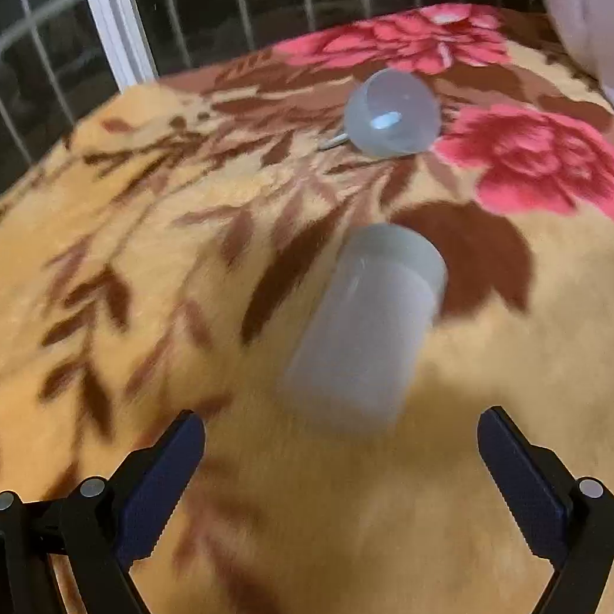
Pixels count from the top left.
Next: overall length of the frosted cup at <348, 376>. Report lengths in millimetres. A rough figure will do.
89 millimetres

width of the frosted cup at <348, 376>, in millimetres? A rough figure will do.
43 millimetres

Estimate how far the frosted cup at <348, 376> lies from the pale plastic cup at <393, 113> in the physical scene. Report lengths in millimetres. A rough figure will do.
176 millimetres

